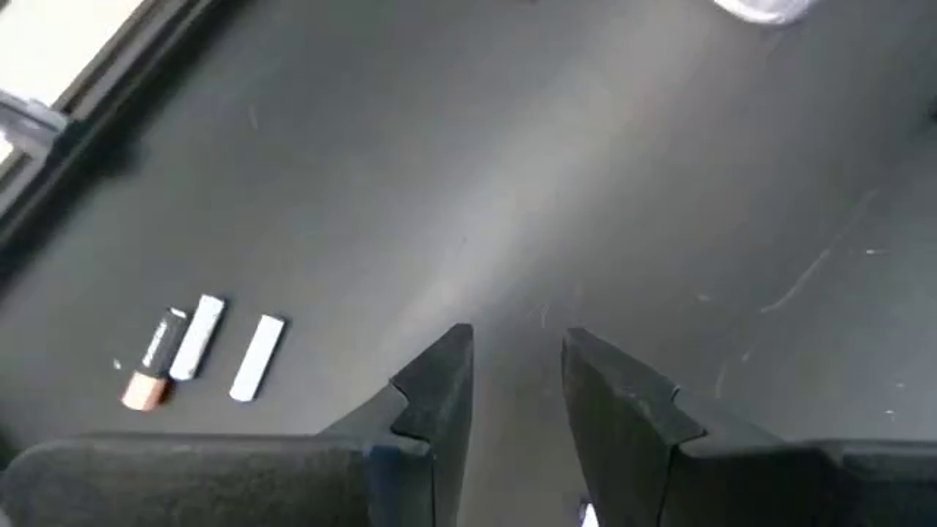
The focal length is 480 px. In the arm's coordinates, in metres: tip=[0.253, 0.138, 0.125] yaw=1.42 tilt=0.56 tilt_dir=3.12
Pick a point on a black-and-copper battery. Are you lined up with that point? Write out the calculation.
Black-and-copper battery: at (148, 385)
Going straight down, the gripper lands at: (516, 359)
Error right in the picture ≈ -0.171 m
Error up in the picture ≈ -0.012 m
Picture right, in the arm's axes = (cos(yaw), sin(yaw)) = (cos(1.42), sin(1.42)) = (0.150, 0.989)
Picture up, in the arm's axes = (-sin(yaw), cos(yaw)) = (-0.989, 0.150)
Move = error right * picture right + error up * picture up = -0.171 * (0.150, 0.989) + (-0.012) * (-0.989, 0.150) = (-0.014, -0.171) m
Goal = tip + move = (0.253, 0.138) + (-0.014, -0.171) = (0.239, -0.033) m
Distance to move = sqrt((-0.014)^2 + (-0.171)^2) = 0.172 m
Lined up (within 0.02 m)? 0.172 >= 0.02, so no
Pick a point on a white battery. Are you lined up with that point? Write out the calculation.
White battery: at (249, 378)
Going straight down, the gripper lands at: (516, 359)
Error right in the picture ≈ -0.126 m
Error up in the picture ≈ -0.009 m
Picture right, in the arm's axes = (cos(yaw), sin(yaw)) = (cos(1.42), sin(1.42)) = (0.150, 0.989)
Picture up, in the arm's axes = (-sin(yaw), cos(yaw)) = (-0.989, 0.150)
Move = error right * picture right + error up * picture up = -0.126 * (0.150, 0.989) + (-0.009) * (-0.989, 0.150) = (-0.010, -0.126) m
Goal = tip + move = (0.253, 0.138) + (-0.010, -0.126) = (0.243, 0.012) m
Distance to move = sqrt((-0.010)^2 + (-0.126)^2) = 0.126 m
Lined up (within 0.02 m)? 0.126 >= 0.02, so no
